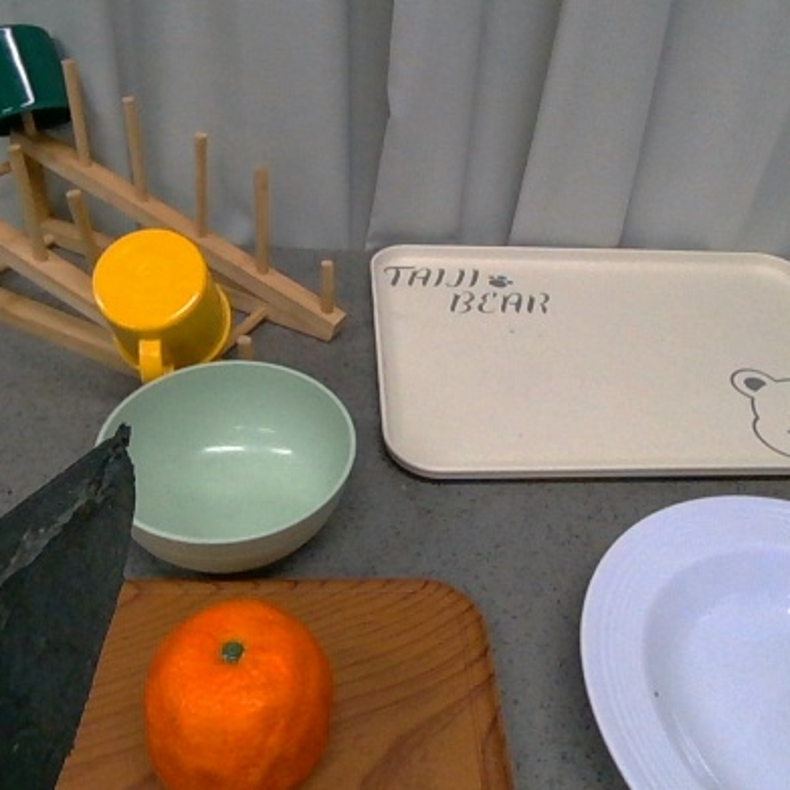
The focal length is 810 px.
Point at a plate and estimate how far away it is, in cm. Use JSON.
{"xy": [716, 681], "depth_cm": 38.6}
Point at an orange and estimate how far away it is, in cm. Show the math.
Pixel: (239, 677)
Edge pixels: (146, 696), (332, 696)
Span in the image = 332 − 146 = 186 px
Actual span ≈ 7.0 cm
Depth = focal length × actual span ÷ span in the image = 810 × 7.0 ÷ 186 = 30.5 cm
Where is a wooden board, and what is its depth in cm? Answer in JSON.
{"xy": [415, 714], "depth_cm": 36.0}
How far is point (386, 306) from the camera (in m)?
0.656
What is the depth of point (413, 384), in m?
0.574
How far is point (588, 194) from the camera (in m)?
0.696
